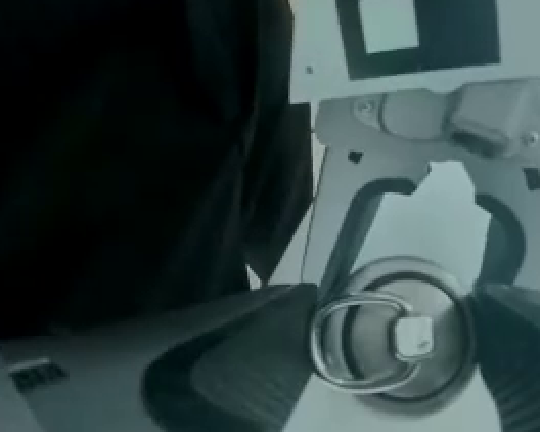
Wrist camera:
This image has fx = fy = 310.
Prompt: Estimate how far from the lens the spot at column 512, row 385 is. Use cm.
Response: roughly 7.0 cm

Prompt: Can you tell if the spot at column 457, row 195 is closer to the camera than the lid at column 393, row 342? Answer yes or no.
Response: no

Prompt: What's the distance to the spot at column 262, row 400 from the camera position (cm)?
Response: roughly 9.2 cm

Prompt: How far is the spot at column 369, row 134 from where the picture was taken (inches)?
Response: roughly 4.5 in

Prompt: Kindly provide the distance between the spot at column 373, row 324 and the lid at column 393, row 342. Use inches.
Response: roughly 0.4 in

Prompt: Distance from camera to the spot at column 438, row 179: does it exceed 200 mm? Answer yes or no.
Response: yes

